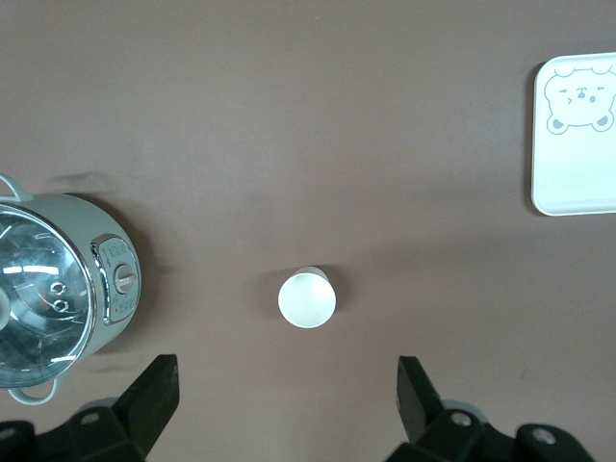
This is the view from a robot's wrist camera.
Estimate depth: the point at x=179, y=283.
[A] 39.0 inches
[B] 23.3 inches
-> [B] 23.3 inches
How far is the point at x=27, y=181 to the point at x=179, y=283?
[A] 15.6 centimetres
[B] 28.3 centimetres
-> [B] 28.3 centimetres
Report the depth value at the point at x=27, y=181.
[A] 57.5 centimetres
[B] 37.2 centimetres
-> [A] 57.5 centimetres
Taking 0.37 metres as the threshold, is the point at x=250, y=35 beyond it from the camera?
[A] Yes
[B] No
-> [A] Yes
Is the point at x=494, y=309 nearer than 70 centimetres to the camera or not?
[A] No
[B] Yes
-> [B] Yes
